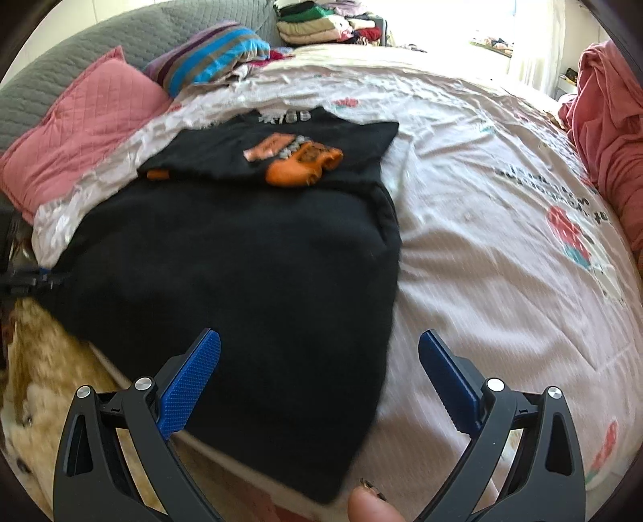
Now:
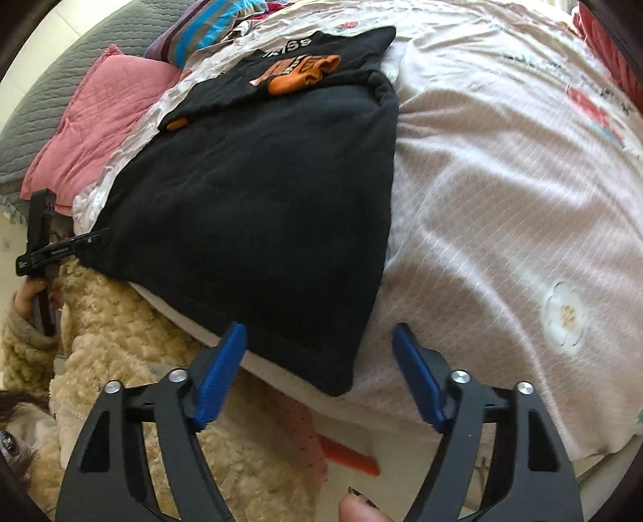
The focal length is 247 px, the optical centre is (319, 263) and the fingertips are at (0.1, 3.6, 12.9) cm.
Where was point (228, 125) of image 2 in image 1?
[216, 205]
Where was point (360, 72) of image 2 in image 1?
[362, 182]
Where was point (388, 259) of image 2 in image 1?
[380, 404]
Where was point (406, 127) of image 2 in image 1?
[405, 269]
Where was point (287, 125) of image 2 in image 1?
[283, 234]
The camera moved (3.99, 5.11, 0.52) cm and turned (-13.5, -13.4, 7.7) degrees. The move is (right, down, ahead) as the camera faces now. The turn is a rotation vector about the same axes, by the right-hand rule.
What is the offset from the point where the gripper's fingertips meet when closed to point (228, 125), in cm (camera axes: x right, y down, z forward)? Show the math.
Same point in image 1: (216, 205)
Lens distortion: too large to triangulate
Depth: about 23.7 cm
Right of the camera: about -10.4 cm
Down from the camera: about -15.8 cm
Offset = (right, down, depth) - fingertips = (-10.4, -15.8, 23.7) - (0.1, 3.6, 12.9) = (-10.5, -19.4, 10.8) cm
Would closing now pinch that exact spot? no
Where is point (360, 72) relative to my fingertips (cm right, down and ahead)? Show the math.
Same point in image 1: (362, 182)
Lens distortion: too large to triangulate
Depth: about 19.6 cm
Right of the camera: about 4.2 cm
Down from the camera: about -19.8 cm
Offset = (right, down, depth) - fingertips = (4.2, -19.8, 19.6) - (0.1, 3.6, 12.9) = (4.1, -23.4, 6.7) cm
Would closing now pinch that exact spot? no
